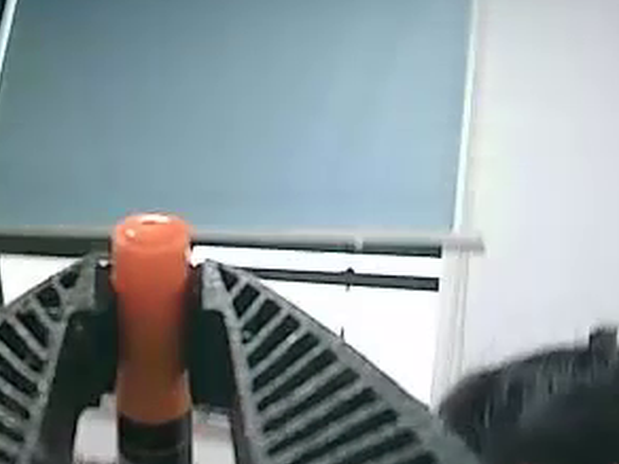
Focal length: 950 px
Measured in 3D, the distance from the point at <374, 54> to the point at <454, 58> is 0.229 meters.
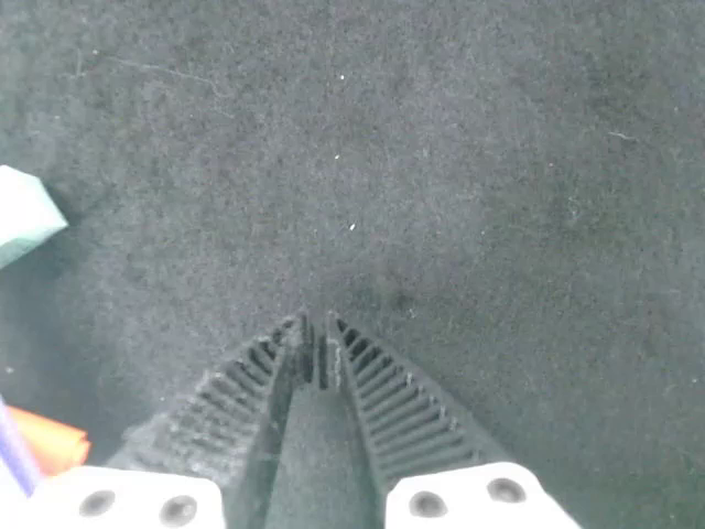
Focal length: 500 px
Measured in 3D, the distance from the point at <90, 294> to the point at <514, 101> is 0.140 meters.
